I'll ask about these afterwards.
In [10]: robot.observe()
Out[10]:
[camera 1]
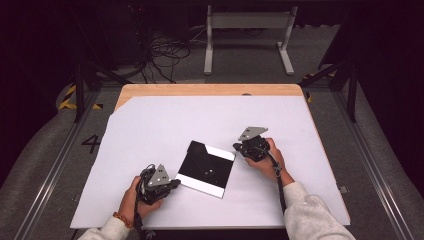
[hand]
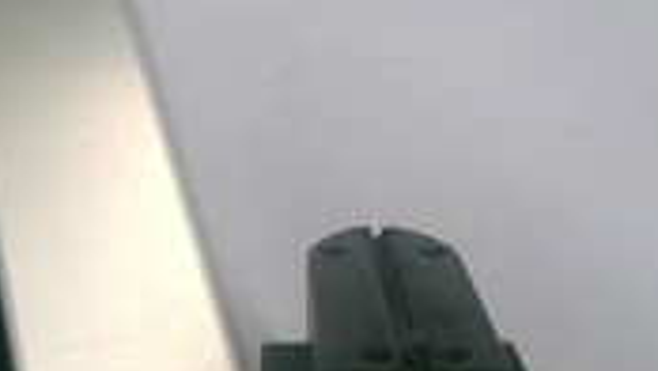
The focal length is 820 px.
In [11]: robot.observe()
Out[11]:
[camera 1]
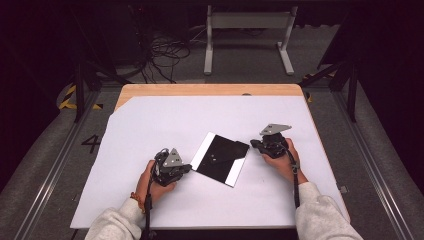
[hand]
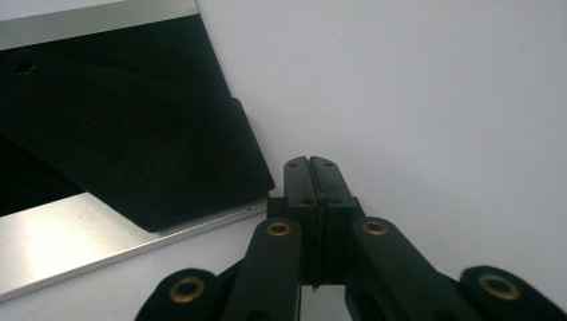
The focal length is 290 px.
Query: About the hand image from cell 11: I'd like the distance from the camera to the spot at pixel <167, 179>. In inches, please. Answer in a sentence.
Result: The spot at pixel <167, 179> has a depth from the camera of 4.7 inches.
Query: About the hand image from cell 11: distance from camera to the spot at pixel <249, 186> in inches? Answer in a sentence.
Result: By my estimate, the spot at pixel <249, 186> is 4.8 inches from the camera.
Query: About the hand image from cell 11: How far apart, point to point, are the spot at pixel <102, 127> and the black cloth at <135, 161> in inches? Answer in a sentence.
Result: The estimated distance from the black cloth at <135, 161> to the spot at pixel <102, 127> is 1.0 inches.
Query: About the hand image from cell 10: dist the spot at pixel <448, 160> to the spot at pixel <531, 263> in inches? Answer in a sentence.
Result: In the real scene, the spot at pixel <448, 160> and the spot at pixel <531, 263> are separated by 0.9 inches, point to point.
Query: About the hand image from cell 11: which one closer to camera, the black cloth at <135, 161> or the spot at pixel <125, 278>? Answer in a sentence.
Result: For the black cloth at <135, 161> versus the spot at pixel <125, 278>, closer to the camera is the spot at pixel <125, 278>.
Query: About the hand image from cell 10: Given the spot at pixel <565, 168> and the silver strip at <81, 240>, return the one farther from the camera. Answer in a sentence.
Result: Between the spot at pixel <565, 168> and the silver strip at <81, 240>, the one lying at greater depth is the spot at pixel <565, 168>.
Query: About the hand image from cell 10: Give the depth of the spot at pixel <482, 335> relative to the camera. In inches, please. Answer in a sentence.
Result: Along the camera's viewing axis, the spot at pixel <482, 335> is 3.1 inches out.
